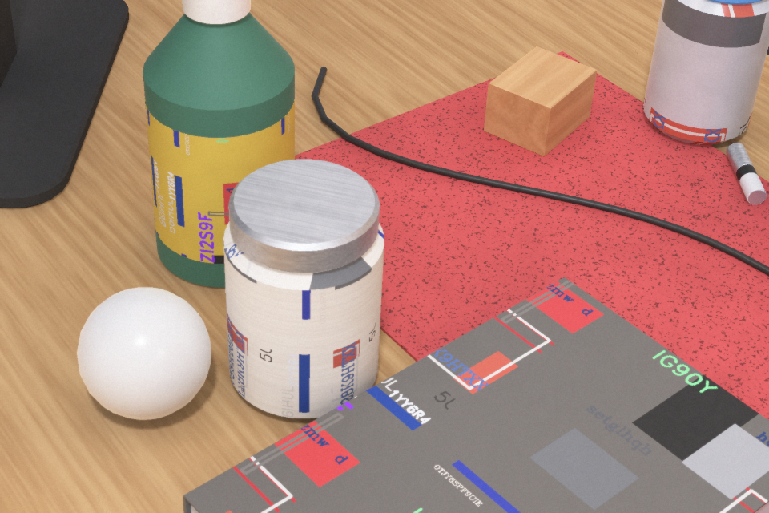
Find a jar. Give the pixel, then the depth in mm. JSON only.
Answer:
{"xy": [303, 287], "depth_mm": 560}

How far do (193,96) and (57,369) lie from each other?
0.14 metres

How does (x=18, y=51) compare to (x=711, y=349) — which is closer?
(x=711, y=349)

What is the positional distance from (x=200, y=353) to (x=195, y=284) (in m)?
0.10

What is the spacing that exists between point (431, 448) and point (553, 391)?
64mm

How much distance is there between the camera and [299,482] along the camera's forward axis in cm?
55.6

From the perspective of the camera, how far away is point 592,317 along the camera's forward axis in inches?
25.25

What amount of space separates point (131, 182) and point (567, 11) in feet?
1.06

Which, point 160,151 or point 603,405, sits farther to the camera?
point 160,151

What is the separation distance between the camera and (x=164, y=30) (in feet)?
2.85

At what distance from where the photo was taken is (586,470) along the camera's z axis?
0.57 meters

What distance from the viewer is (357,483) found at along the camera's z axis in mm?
557

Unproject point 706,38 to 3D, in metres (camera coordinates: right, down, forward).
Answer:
(0.171, -0.116, 0.742)

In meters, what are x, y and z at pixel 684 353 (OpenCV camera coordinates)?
(0.140, 0.046, 0.654)

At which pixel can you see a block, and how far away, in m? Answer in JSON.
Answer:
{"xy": [539, 100], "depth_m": 0.758}

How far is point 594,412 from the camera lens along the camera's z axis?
23.38 inches

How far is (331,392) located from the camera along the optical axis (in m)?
0.60

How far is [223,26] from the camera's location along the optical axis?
24.09 inches

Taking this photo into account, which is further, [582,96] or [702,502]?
[582,96]
